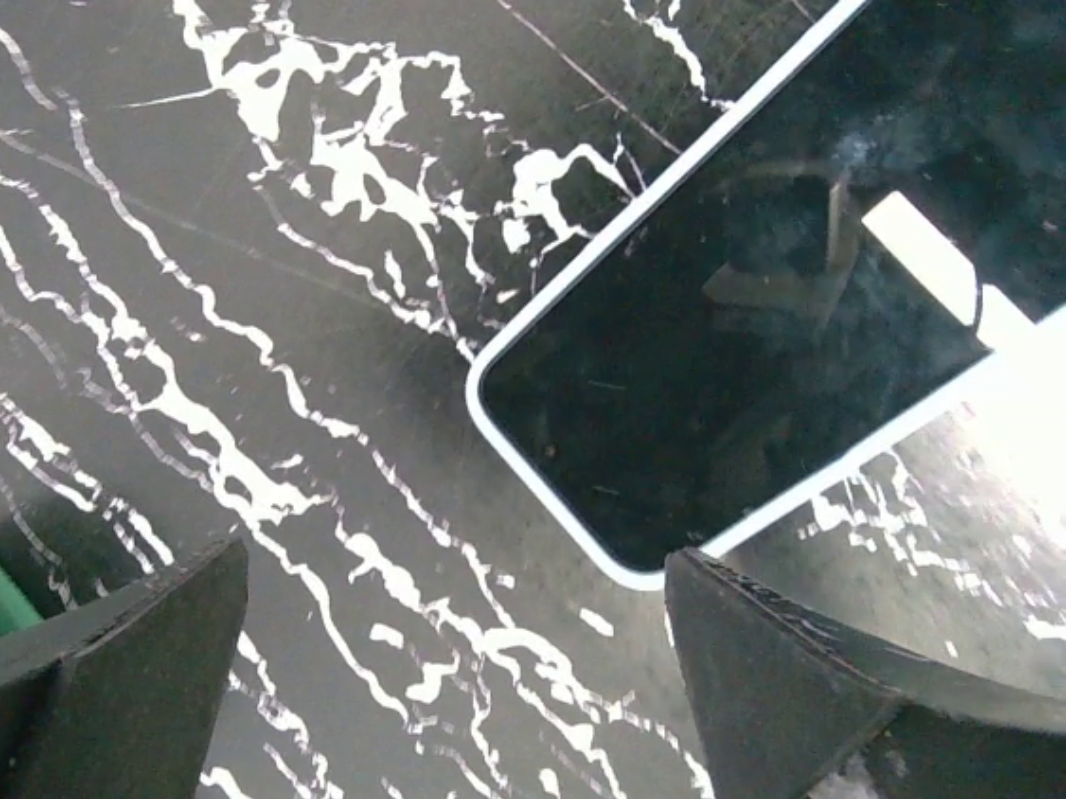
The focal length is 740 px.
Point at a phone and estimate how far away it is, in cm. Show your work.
Location: (798, 298)
Endpoints: (694, 144), (948, 407)
Apparent size = sqrt((948 - 694)^2 + (407 - 144)^2) = 366 px
Physical size: about 7.7 cm
Distance = focal length * physical size / apparent size = 740 * 7.7 / 366 = 15.6 cm
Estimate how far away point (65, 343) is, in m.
0.25
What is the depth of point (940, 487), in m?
0.17
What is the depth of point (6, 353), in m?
0.27
